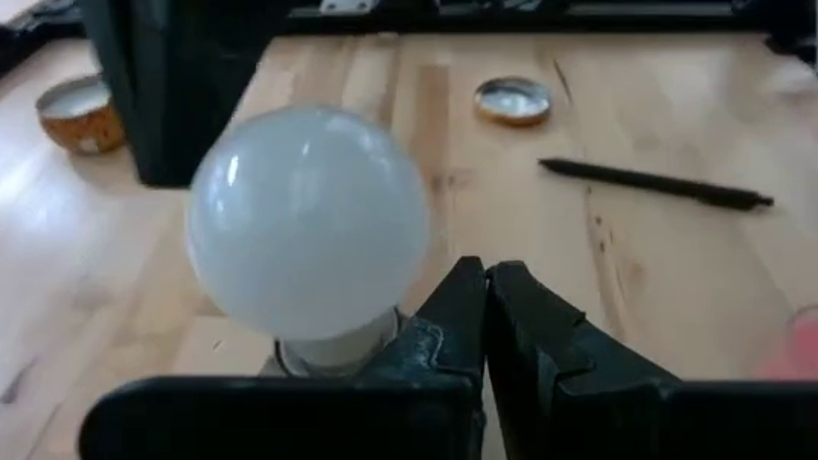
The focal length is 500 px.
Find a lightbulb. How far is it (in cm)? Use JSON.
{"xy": [308, 215], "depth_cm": 9.9}
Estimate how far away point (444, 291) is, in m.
0.085
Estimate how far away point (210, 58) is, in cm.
12.1
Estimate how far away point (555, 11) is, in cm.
47.2
